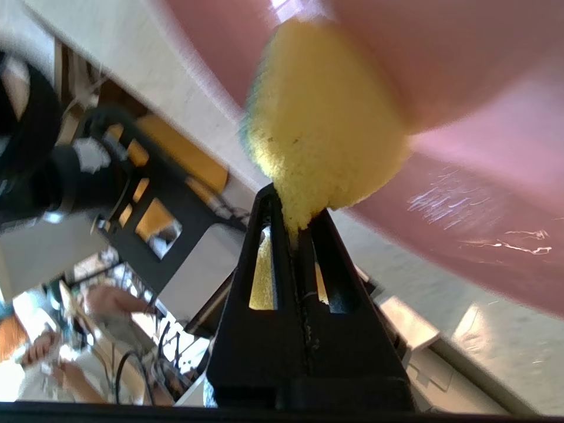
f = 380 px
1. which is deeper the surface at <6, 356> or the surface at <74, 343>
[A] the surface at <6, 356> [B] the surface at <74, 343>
[A] the surface at <6, 356>
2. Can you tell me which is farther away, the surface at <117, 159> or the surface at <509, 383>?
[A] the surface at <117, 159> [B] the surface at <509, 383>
[A] the surface at <117, 159>
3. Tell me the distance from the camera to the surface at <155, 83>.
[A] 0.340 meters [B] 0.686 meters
[A] 0.340 meters
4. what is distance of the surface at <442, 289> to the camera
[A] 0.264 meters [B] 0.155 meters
[A] 0.264 meters
